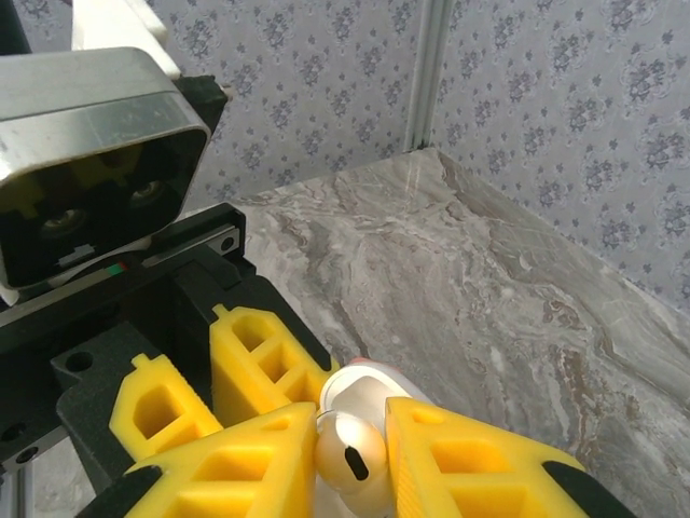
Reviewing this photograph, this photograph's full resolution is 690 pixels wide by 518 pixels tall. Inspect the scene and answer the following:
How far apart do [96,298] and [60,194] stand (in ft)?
0.169

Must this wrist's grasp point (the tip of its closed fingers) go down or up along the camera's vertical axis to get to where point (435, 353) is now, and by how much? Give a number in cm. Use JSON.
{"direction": "down", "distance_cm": 7.0}

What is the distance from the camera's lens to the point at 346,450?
8.3cm

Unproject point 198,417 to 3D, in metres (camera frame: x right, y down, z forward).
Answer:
(-0.037, 0.040, 0.105)

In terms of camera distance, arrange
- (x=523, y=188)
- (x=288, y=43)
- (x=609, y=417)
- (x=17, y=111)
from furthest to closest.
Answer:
(x=523, y=188)
(x=288, y=43)
(x=609, y=417)
(x=17, y=111)

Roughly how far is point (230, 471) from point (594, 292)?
591 millimetres

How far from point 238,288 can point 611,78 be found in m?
0.601

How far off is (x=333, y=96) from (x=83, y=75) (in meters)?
0.718

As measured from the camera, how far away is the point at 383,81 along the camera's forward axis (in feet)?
2.558

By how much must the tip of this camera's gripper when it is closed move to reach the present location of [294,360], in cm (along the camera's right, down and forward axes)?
(-1.7, -0.5, 3.4)

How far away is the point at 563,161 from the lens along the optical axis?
0.629 meters

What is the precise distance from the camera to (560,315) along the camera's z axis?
0.520 m

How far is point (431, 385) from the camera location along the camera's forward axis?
0.441 m

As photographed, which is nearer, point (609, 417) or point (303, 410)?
point (303, 410)

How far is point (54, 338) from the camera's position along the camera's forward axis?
0.350ft

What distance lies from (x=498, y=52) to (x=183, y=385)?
28.66 inches

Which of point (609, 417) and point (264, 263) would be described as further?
point (264, 263)

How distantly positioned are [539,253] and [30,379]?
62.0 cm

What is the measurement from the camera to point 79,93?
0.072 meters

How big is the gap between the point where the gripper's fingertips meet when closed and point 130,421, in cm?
5.2

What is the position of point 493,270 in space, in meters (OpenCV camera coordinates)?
(0.202, 0.015, 0.579)

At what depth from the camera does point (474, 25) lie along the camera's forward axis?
27.30 inches

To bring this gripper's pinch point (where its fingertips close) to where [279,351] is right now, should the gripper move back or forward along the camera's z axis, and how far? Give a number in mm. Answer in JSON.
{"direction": "forward", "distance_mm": 33}

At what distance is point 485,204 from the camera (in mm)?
700

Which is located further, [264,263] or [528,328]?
[264,263]

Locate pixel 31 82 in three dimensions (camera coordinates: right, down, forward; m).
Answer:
(-0.052, -0.029, 0.068)

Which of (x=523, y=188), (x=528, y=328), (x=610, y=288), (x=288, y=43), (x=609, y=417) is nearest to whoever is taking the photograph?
(x=609, y=417)
